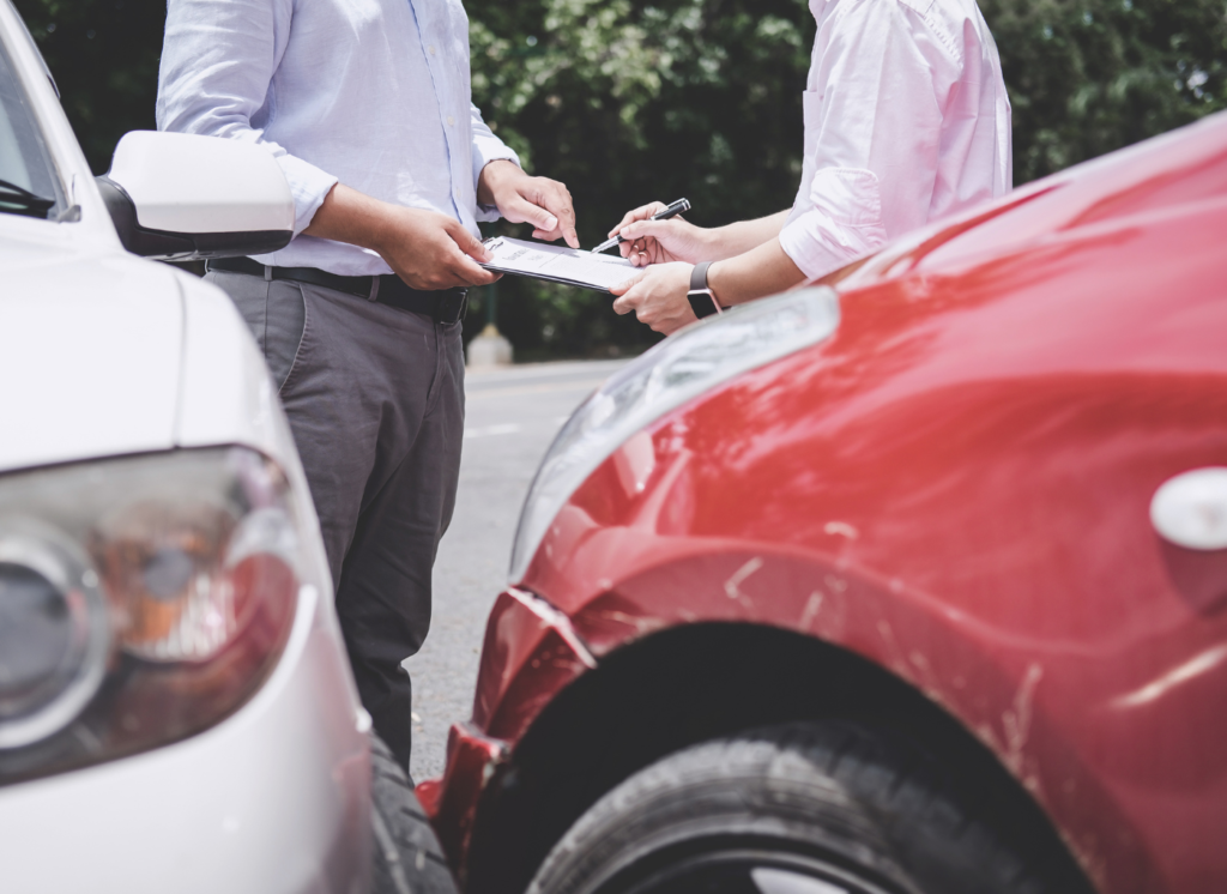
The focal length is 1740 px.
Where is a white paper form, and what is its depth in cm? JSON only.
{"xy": [557, 264], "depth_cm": 246.2}
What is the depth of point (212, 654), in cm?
159.1
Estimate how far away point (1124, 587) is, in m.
1.634
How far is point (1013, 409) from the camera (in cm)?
168.5
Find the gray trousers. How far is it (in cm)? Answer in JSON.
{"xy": [368, 463], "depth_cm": 251.4}
